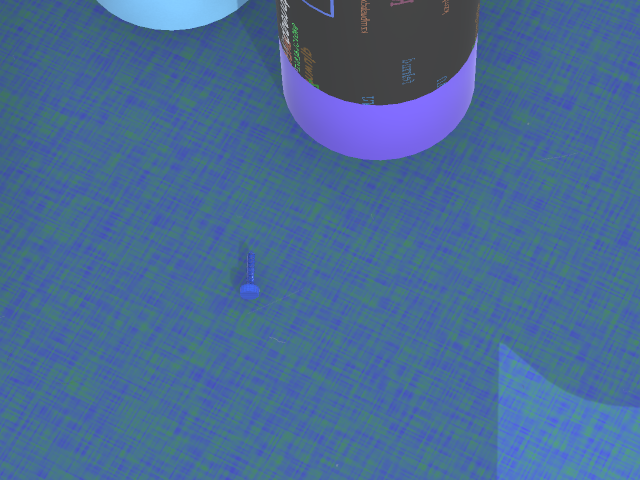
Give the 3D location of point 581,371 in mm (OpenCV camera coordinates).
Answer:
(95, 48, 785)

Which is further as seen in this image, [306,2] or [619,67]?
[619,67]

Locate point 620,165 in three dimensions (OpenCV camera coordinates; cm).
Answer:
(11.5, -2.9, 82.6)

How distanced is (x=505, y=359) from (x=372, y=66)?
118 mm

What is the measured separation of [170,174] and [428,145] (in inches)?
3.94

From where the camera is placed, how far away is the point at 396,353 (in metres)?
0.790

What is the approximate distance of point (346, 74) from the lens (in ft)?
2.557

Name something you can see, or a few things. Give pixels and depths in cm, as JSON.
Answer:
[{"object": "bolt", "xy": [250, 287], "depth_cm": 79.7}]

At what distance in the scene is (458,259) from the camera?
31.82 inches

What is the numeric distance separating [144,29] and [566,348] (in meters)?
0.216

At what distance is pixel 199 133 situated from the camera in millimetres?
838

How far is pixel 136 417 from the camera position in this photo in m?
0.781

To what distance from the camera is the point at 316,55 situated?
77.9 centimetres

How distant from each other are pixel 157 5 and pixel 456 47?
0.128 m

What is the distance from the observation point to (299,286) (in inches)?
31.68

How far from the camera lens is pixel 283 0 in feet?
2.532
